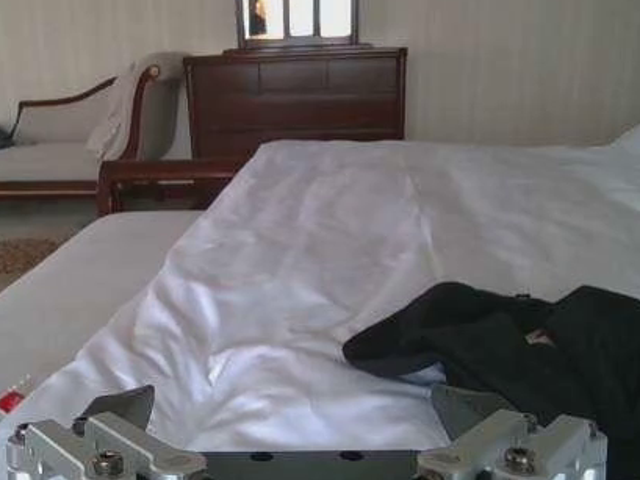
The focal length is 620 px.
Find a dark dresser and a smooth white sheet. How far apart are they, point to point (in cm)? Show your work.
Dark dresser: pixel (252, 99), depth: about 325.2 cm
Smooth white sheet: pixel (326, 236), depth: about 98.7 cm
Offset in the image plane: about 81.0 cm
Depth offset = 325.2 - 98.7 = 226.5 cm
Straight-line distance = sqrt(offset in the image plane^2 + depth offset^2) = sqrt(81.0^2 + 226.5^2) = 240.5 cm
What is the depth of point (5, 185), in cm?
327.3
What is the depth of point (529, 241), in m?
0.931
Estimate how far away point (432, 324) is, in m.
0.643
